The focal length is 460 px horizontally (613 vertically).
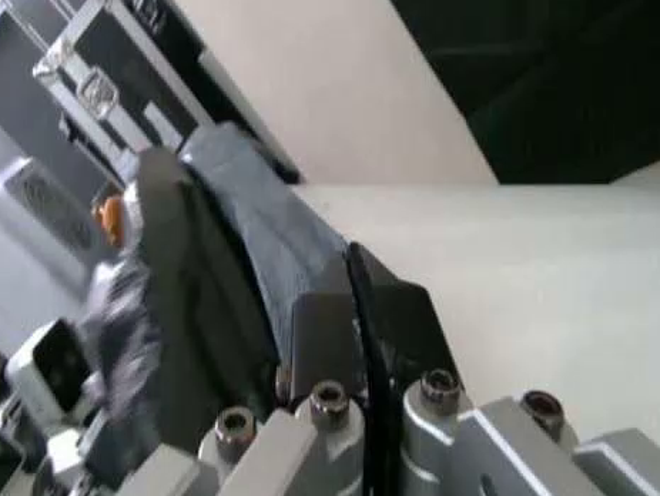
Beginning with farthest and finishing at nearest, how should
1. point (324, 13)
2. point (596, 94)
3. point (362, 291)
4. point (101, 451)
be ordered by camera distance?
point (324, 13)
point (596, 94)
point (101, 451)
point (362, 291)

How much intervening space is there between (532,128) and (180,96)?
941 mm

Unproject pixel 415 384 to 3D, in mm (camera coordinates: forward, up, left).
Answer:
(93, -21, -17)

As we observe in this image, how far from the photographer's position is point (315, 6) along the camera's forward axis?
55.2 cm

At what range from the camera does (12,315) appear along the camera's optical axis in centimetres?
141.9

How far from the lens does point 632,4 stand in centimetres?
34.9

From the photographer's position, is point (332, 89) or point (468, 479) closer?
point (468, 479)

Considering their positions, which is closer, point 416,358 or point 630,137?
point 416,358

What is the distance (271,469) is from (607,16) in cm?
39.2

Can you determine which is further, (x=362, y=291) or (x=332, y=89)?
(x=332, y=89)

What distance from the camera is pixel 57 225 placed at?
5.137ft

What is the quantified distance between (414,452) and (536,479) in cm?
2.6

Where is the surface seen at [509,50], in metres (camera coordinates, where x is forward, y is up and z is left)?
(0.395, 0.122, -0.147)

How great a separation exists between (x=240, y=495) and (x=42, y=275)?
160.7 centimetres

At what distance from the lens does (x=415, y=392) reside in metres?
0.091

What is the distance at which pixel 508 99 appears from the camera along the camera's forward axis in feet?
1.373

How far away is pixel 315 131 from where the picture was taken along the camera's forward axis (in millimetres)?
730

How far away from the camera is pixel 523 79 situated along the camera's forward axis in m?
0.405

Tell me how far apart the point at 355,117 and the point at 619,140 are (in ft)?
1.061

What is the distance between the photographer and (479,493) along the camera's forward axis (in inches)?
3.09

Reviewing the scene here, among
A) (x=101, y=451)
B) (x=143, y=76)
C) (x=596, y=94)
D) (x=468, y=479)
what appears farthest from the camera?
(x=143, y=76)

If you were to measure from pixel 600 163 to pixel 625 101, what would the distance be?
4.6cm

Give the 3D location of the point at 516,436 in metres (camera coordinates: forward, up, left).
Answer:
(0.074, -0.022, -0.029)
